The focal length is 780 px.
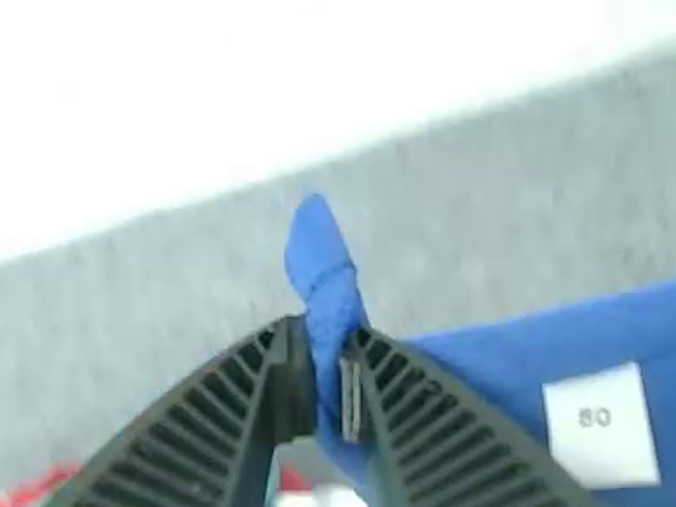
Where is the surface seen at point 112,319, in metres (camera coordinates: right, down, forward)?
(-0.150, 0.044, 0.535)

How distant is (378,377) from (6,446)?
1.410 feet

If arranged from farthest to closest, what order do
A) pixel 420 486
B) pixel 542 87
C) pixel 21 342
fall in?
pixel 542 87
pixel 21 342
pixel 420 486

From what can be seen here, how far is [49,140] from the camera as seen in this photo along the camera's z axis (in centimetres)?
56.3

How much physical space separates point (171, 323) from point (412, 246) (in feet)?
0.545

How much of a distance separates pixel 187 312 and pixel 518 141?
0.870 feet

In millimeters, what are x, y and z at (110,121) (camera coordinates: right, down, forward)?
(-162, -95, 564)

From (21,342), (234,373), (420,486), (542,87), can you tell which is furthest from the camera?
(542,87)

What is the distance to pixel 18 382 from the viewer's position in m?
0.515

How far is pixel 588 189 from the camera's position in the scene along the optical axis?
52.7 centimetres

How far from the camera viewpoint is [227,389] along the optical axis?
11.3 centimetres

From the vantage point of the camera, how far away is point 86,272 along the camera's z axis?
0.568 m

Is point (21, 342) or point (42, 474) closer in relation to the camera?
point (42, 474)

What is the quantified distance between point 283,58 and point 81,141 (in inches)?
6.19

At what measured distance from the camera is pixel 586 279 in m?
0.480

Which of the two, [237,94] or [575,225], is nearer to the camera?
[575,225]

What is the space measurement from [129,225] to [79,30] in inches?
5.86

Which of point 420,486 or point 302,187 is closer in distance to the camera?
point 420,486

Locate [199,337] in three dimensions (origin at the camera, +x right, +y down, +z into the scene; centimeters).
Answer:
(-8.8, 5.3, 51.0)

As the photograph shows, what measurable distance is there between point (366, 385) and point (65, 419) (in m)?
0.418

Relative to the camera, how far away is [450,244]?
1.702ft

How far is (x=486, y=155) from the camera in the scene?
568 mm

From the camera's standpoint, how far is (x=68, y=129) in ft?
1.839
